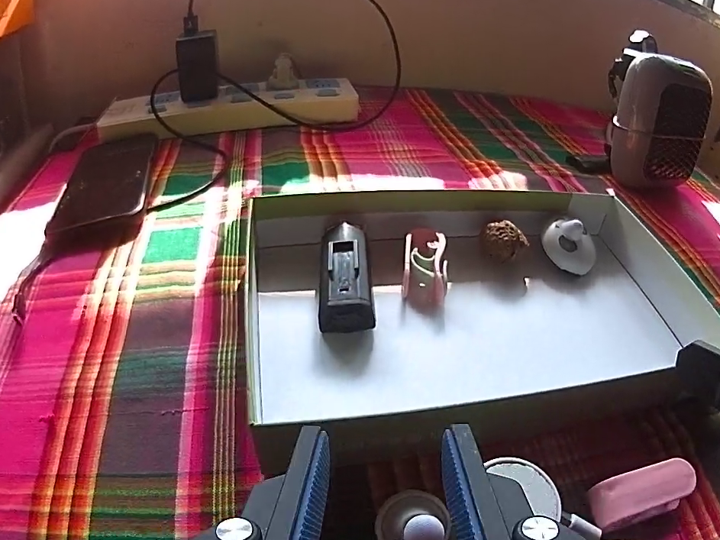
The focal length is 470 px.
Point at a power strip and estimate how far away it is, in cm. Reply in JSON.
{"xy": [231, 106], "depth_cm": 39.0}
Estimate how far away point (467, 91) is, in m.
0.550
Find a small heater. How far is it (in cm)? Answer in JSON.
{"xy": [662, 121], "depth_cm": 33.7}
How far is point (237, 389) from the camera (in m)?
0.200
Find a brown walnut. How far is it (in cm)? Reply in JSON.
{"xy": [505, 239], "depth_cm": 26.1}
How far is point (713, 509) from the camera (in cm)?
16.9
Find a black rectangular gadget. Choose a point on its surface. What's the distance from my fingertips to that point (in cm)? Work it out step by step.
Where the fingertips would meet: pixel (382, 442), depth ~ 13.1 cm
Black rectangular gadget: pixel (346, 278), depth ~ 22.5 cm
Forward = object depth - fingertip depth = 22.5 - 13.1 = 9.4 cm
Right of the fingertips ~ -1.8 cm
Down from the fingertips ~ -5.5 cm
Total distance = sqrt(forward**2 + right**2 + down**2) = sqrt(9.4**2 + (-1.8)**2 + (-5.5)**2) = 11.0 cm
